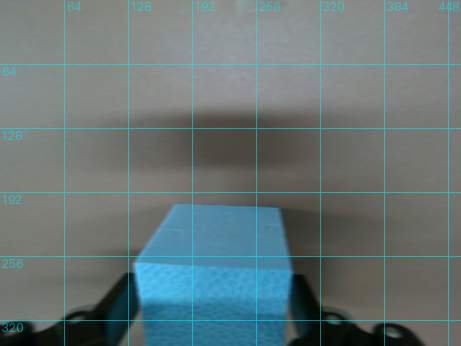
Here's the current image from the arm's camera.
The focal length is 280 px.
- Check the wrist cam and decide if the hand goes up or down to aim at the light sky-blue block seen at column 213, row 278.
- Up.
